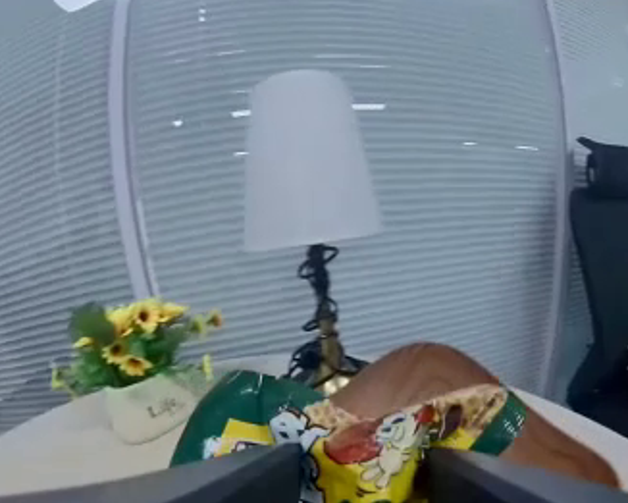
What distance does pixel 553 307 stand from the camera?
69.6 centimetres

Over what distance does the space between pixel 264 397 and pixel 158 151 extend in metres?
0.612

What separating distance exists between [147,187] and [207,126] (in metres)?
0.169

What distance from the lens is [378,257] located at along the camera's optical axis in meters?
0.629

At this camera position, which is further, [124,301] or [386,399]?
[124,301]

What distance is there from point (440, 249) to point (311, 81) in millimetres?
497

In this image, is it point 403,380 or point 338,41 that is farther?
point 338,41

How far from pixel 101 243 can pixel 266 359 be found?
1.430ft

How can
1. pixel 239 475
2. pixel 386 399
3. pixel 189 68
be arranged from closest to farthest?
pixel 239 475 < pixel 386 399 < pixel 189 68

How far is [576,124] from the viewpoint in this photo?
0.633 metres

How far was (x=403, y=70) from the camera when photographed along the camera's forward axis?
0.595 m

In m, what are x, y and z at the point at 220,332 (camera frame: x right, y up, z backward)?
(-0.204, -0.168, -0.606)

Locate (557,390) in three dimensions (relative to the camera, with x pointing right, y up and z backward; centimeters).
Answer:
(86.3, -46.9, -73.3)

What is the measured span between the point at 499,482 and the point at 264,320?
594 millimetres

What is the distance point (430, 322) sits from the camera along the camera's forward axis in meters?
0.655

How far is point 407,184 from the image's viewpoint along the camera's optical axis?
0.622 metres

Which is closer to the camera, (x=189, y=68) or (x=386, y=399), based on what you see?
(x=386, y=399)

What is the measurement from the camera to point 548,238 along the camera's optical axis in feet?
2.207

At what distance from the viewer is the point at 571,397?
1.958 ft

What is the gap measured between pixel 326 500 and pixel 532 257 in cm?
84.8

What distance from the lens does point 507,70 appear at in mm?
613

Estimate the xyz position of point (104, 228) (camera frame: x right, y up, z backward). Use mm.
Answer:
(-445, 63, -580)

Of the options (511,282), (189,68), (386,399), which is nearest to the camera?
(386,399)
